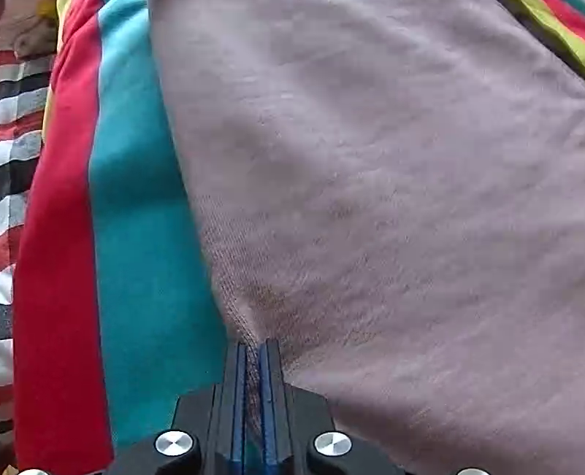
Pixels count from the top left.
### Find the distance between the surface at (422,217) and the surface at (226,76). Measure in cm. Answer in a sentence.
The distance is about 9 cm.

### Measure the straight-line distance from the surface at (568,225) to the surface at (354,168). Measure in cm. Answer in a sentence.
The distance is about 8 cm.

### How much larger is the depth of the surface at (226,76) than that of the surface at (354,212), in cm? Tell me briefly.
Around 3 cm, I think.

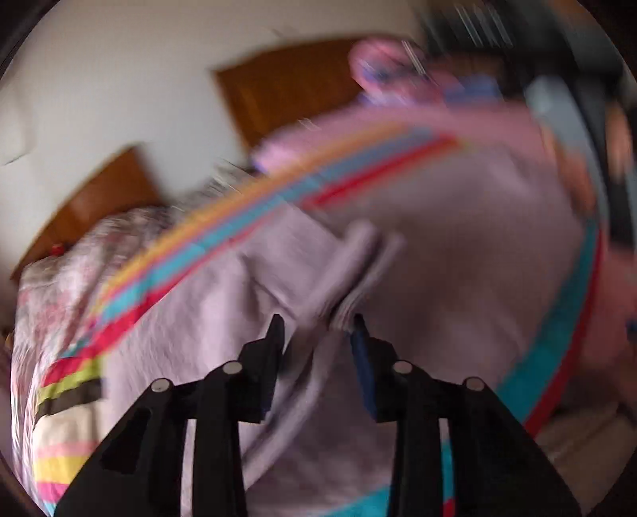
### Find the distance between the surface at (254,401) and the surface at (377,412). Measure in cm. Answer in a sentence.
The distance is about 4 cm.

### Measure the straight-line distance from the surface at (260,77) to the surface at (212,211). Measure in cm. Answer in a sentence.
The distance is about 113 cm.

### How much larger is the depth of the surface at (174,175) than that of the surface at (254,401), in cm? Tell me briefly.
Around 114 cm, I think.

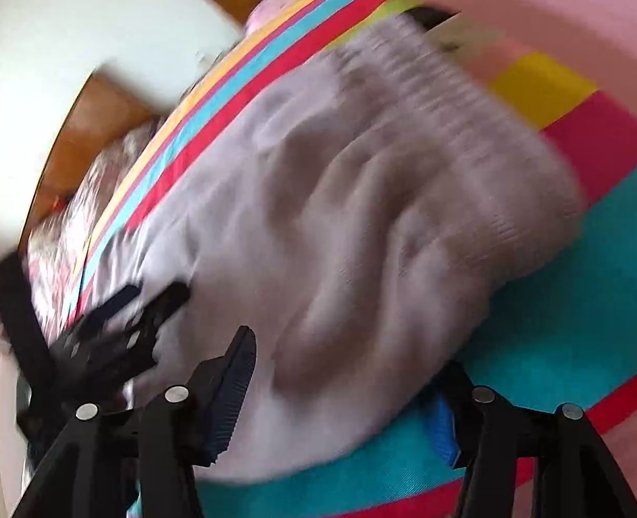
### Find the distance between the surface at (228,411) and the surface at (579,374). Measure in cm. Answer in a sentence.
The distance is about 12 cm.

### Measure the straight-line distance from the surface at (190,31) to the surface at (210,11). Measure in cm. Answer in a sentence.
The distance is about 13 cm.

